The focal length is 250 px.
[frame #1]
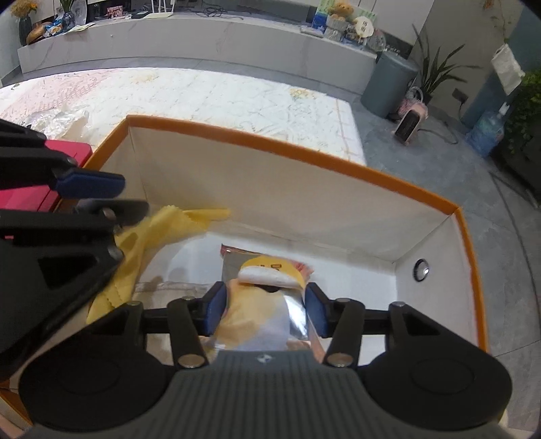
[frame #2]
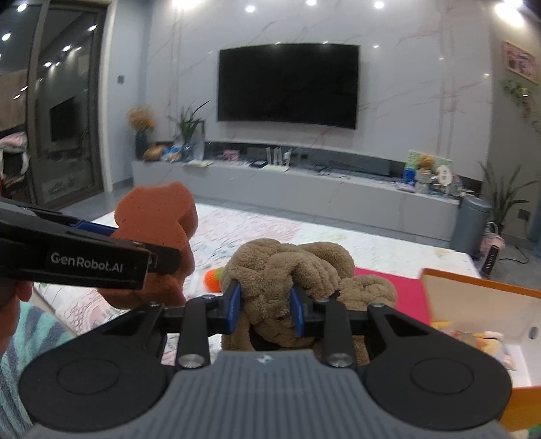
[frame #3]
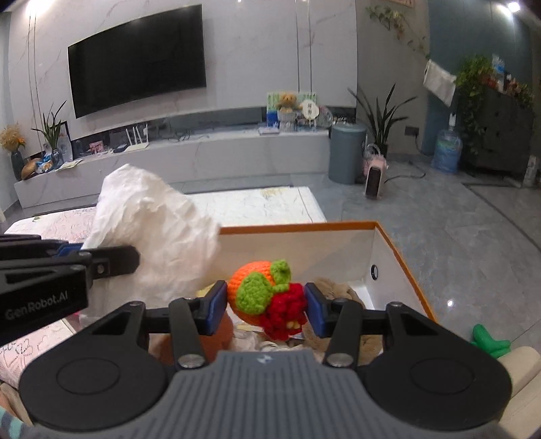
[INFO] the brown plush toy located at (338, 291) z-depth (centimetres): 27.7
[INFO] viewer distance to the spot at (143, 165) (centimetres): 167.8
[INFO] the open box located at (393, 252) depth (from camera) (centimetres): 27.5
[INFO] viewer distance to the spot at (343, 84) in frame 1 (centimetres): 136.6
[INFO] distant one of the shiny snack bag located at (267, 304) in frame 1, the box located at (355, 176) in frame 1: box
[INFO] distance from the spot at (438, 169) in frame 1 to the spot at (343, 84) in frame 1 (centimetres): 78.0
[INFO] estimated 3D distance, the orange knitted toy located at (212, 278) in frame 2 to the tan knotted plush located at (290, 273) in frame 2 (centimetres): 32.1
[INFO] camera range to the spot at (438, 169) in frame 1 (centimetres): 115.7
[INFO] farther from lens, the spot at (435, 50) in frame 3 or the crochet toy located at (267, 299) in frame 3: spot at (435, 50) in frame 3
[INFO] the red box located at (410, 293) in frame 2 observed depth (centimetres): 26.4
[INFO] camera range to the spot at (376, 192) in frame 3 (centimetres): 139.4
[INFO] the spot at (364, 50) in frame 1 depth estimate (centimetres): 120.0
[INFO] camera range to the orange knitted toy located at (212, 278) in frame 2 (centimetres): 42.4
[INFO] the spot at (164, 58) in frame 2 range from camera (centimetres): 205.6
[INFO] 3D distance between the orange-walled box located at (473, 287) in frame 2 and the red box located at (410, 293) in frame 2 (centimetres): 14.6
